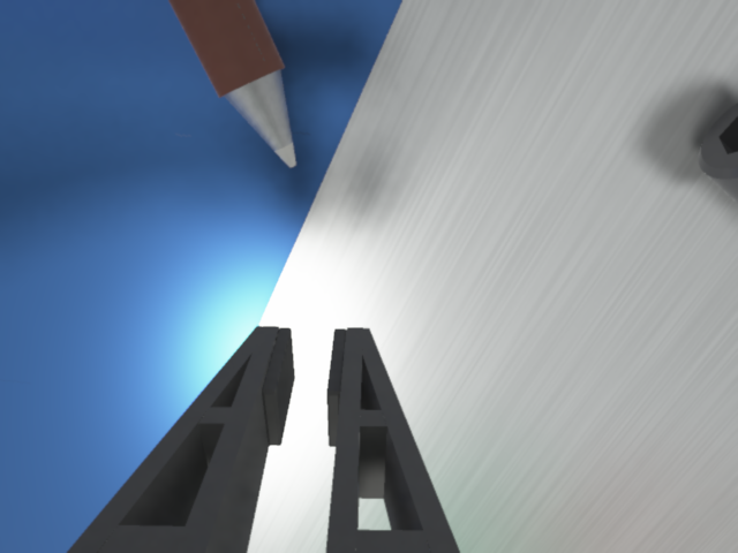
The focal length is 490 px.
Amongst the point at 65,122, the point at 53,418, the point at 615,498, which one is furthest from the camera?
the point at 615,498

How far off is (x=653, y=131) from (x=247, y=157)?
96 mm

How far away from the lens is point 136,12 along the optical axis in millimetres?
98

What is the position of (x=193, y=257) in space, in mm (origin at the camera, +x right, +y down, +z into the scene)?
(-43, -5, 120)

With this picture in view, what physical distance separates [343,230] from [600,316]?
76mm

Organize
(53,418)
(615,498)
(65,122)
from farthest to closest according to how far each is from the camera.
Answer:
(615,498), (53,418), (65,122)

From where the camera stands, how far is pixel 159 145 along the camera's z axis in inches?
4.28

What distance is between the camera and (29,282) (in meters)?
0.12

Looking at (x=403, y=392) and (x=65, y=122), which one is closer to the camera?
(x=65, y=122)

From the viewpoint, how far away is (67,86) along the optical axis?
10.2 cm

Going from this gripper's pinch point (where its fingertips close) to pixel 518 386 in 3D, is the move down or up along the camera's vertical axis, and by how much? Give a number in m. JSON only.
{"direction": "down", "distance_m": 0.018}

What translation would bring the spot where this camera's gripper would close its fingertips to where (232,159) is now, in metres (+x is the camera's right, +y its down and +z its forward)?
(-0.021, -0.041, 0.019)

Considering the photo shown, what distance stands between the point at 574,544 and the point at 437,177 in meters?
0.14

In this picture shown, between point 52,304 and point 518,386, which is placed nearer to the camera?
point 52,304

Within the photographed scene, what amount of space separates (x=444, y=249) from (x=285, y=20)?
0.06 m

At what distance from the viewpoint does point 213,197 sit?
0.375ft

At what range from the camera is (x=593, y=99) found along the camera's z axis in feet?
0.37

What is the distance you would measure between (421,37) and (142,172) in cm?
6.8

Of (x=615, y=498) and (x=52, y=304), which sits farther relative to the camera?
(x=615, y=498)

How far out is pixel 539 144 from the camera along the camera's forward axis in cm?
11.6

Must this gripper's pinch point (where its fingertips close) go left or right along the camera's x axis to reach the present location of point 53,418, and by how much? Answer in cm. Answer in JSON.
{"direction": "left", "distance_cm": 7.5}

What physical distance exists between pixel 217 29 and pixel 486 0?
0.182 feet

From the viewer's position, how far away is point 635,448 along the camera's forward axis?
6.26 inches

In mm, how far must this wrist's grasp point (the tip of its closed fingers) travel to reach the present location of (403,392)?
56

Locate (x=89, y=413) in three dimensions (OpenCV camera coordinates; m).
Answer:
(-0.076, 0.037, 0.134)

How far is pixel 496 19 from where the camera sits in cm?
10.5

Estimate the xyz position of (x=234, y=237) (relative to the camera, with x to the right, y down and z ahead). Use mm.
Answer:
(-32, -9, 119)
